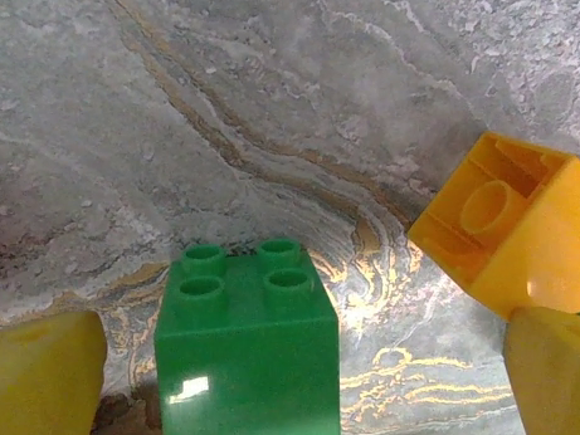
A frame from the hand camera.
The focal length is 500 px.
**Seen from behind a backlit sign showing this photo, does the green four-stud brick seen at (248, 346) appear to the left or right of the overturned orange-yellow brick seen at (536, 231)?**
right

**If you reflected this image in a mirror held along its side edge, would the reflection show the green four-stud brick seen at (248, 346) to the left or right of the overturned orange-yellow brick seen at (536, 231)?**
right

